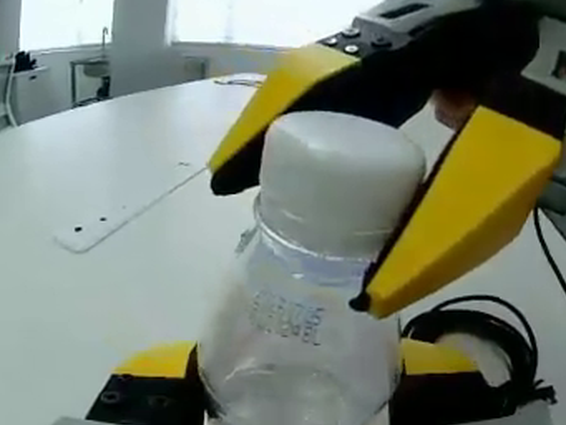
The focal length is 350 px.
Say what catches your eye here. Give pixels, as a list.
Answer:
- clear bottle [302, 359]

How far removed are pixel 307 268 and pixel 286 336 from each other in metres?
0.017

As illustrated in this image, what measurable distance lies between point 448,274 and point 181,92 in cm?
130.0

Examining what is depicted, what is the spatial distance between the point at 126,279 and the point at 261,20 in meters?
2.603

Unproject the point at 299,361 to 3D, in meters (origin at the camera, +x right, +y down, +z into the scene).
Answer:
(0.003, 0.033, 0.073)

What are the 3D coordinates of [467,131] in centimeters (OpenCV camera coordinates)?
(4.1, -1.7, 6.8)

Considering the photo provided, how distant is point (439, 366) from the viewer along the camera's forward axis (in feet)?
0.287

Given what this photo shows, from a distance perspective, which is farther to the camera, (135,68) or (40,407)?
(135,68)

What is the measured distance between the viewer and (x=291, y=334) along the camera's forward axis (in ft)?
0.235

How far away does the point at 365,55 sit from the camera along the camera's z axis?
0.086 m

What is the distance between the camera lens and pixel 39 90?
99.60 inches

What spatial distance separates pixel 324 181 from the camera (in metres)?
0.060

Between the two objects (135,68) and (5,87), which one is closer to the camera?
(5,87)

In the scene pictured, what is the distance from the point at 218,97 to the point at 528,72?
1.165m

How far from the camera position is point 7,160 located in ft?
1.617

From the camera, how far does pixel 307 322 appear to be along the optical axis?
0.071 meters

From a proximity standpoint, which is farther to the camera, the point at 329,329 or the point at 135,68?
the point at 135,68

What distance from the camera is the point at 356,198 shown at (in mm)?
60
